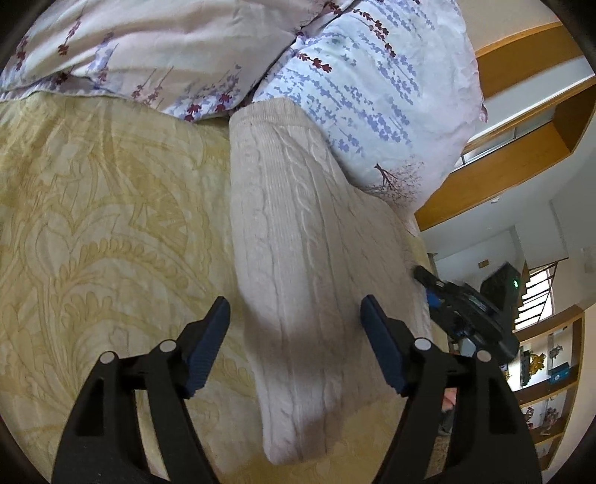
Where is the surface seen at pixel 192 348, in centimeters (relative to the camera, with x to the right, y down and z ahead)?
(-3.9, 3.9, 7.2)

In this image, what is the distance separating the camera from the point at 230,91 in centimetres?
16.0

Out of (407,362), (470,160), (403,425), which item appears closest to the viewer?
(403,425)

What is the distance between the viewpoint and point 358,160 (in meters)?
0.24

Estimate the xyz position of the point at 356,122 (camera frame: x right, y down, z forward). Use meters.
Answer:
(0.062, -0.125, 0.207)

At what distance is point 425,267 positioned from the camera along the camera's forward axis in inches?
19.88

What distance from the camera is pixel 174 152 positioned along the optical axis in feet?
0.46

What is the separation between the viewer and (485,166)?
114.5cm

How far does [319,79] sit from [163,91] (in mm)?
134

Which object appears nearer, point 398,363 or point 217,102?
point 398,363

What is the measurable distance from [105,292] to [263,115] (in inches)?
6.58

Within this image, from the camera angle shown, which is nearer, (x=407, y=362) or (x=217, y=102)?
(x=407, y=362)

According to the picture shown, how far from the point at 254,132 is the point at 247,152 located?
0.02 meters

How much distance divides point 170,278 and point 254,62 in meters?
0.18

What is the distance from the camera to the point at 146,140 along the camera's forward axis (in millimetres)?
127

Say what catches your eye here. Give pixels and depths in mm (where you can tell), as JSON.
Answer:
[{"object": "pillows", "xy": [354, 75], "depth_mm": 171}, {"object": "yellow bedspread", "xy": [104, 231], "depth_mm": 93}, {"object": "sweater", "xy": [298, 261]}]

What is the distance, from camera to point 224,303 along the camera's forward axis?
0.10 metres

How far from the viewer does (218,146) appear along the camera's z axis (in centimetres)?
17.3
